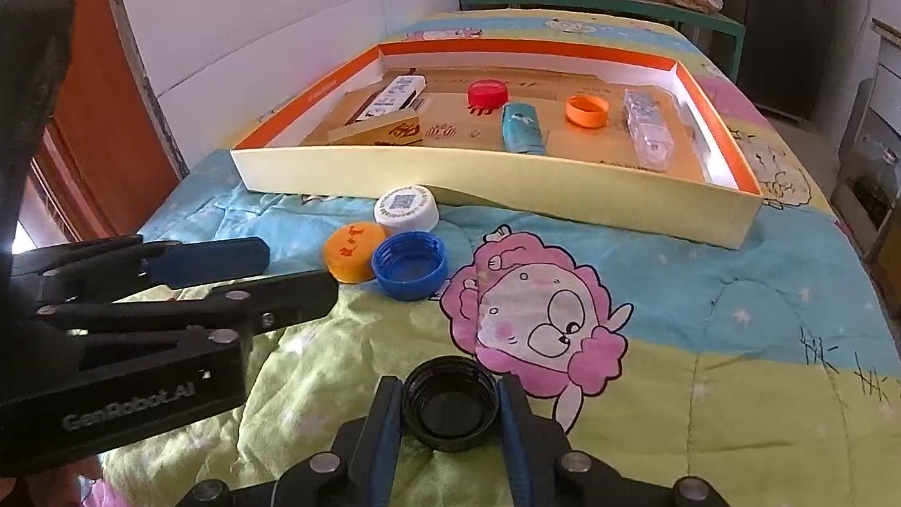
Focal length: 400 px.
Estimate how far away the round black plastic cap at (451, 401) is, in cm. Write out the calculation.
Physical size ~ 3.1 cm
Endpoints: (451, 355), (451, 453)
Size in pixels = 453 - 355 = 98 px
Depth = focal length * physical size / size in pixels = 400 * 3.1 / 98 = 12.7 cm
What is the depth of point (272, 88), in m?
0.352
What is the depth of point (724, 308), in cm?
13.9
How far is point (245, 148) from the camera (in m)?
0.222
